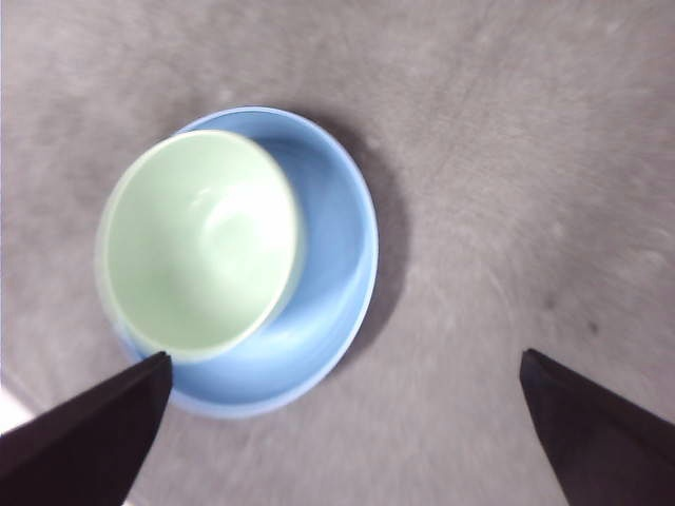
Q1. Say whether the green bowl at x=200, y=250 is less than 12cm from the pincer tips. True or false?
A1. False.

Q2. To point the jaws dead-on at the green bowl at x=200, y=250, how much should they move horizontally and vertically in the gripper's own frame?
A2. Left 10.2cm / down 4.7cm.

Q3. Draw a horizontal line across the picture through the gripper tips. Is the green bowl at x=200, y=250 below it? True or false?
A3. False.

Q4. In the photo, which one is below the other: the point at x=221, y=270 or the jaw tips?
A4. The jaw tips.

